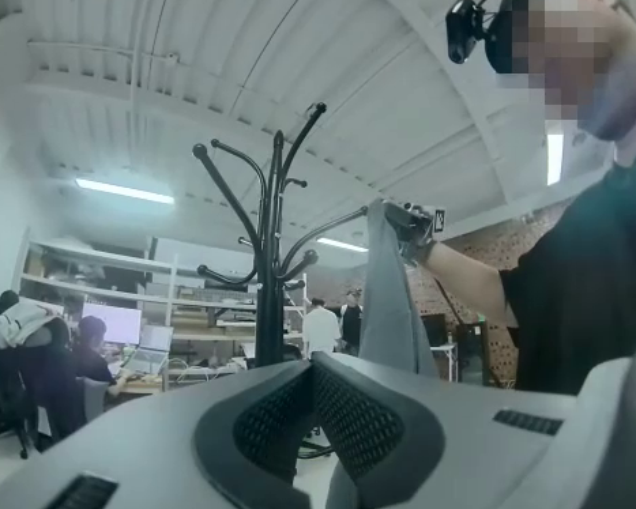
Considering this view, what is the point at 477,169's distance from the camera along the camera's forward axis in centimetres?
209.5

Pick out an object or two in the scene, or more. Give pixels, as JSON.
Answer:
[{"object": "garment", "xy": [394, 308]}]

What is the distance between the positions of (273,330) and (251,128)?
1.90 metres

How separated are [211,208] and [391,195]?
104.36 inches

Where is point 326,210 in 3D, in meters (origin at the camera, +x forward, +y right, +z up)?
(3.158, 0.129, 0.694)

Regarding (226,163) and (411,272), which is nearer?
(226,163)

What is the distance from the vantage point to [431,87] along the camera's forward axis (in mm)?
1263

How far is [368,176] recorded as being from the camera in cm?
240.1

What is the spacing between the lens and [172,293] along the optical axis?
6.657ft

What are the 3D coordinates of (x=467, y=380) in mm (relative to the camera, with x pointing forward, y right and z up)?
(2322, 2188, -1824)

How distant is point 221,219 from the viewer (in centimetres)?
304.9

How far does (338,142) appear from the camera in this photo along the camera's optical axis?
1884 mm

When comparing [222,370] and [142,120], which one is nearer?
[142,120]

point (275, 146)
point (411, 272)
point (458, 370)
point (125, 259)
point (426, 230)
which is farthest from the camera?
point (411, 272)

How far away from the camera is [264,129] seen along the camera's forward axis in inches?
66.94

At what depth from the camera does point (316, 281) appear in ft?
15.67

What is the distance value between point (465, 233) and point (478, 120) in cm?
224.8

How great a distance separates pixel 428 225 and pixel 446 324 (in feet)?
11.06
